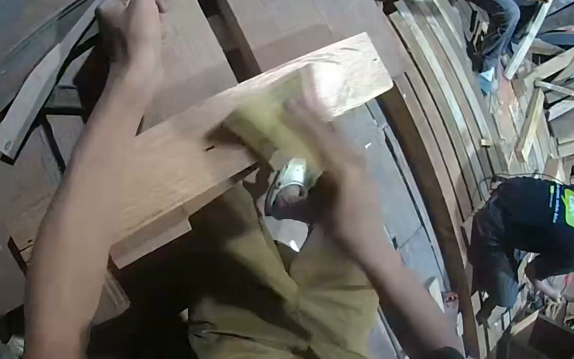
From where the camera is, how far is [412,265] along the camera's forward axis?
1303 millimetres

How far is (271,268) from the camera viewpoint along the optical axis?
1.656ft

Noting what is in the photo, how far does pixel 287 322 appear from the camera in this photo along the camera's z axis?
446mm

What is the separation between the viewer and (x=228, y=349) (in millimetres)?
408

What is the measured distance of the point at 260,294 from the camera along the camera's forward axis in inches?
18.30

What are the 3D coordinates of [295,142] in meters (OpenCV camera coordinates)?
(0.008, -0.034, 0.289)

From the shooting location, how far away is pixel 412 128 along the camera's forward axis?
1156 millimetres

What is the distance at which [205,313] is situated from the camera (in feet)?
1.415

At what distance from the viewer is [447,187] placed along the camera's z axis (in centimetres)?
120.5

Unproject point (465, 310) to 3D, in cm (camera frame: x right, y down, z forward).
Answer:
(101.4, 69.0, 141.8)

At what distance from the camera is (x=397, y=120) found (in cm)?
117.4

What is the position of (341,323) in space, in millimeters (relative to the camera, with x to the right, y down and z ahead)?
(97, 235, 475)
